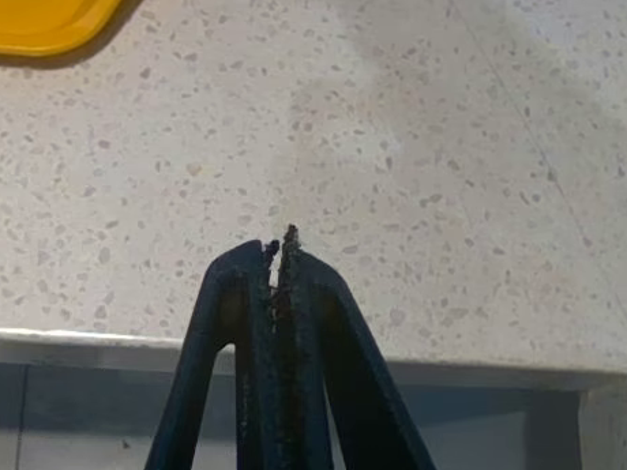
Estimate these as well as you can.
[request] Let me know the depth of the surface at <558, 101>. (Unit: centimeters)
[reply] About 32 centimeters.
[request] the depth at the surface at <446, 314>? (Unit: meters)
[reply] About 0.29 meters.
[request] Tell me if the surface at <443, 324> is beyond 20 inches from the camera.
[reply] no
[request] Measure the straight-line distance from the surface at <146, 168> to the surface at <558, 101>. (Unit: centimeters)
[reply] Best guess: 14 centimeters.
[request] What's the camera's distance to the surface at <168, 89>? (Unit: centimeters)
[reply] Its depth is about 30 centimeters.
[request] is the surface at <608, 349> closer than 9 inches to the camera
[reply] no
